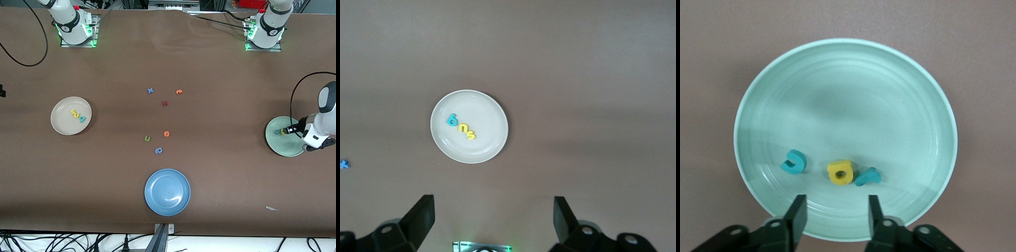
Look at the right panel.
- left/right distance from the fingertips to the green plate at x=848, y=94
- right 0.9 cm
- Looking at the wrist feed, should the fingers be moved up or down to point at the green plate at x=848, y=94?
- up
- How far in front of the tool tip does the green plate at x=848, y=94 sit along the gripper's pointing direction, ignoring sideways offset?
- approx. 2.9 cm
